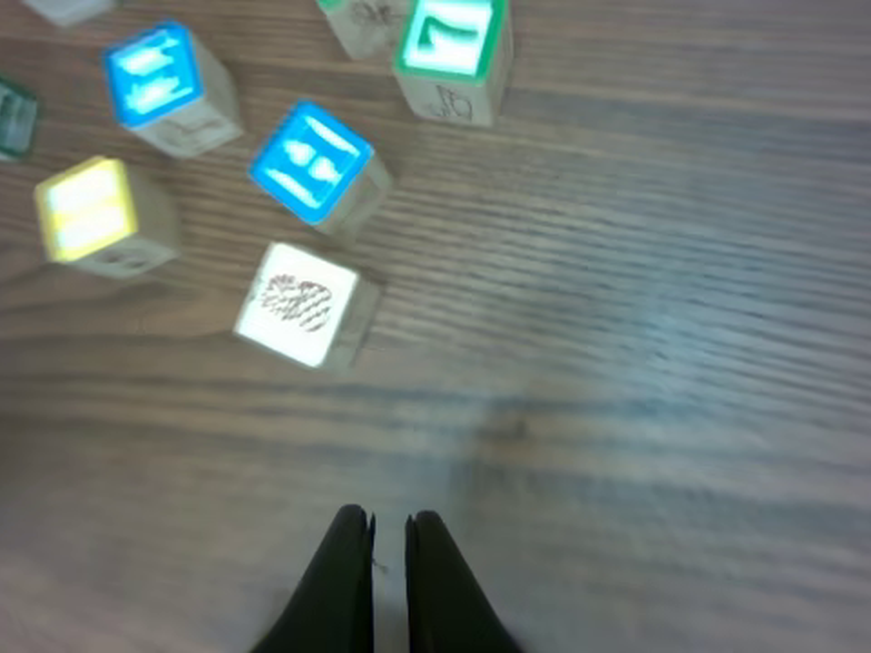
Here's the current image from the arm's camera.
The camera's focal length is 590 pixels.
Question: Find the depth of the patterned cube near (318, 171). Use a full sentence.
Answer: The range from the camera to the patterned cube near (318, 171) is 183mm.

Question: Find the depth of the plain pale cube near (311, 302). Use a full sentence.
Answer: The range from the camera to the plain pale cube near (311, 302) is 179mm.

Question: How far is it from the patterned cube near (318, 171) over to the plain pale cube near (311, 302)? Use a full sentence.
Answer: A string stretched from the patterned cube near (318, 171) to the plain pale cube near (311, 302) would measure 41mm.

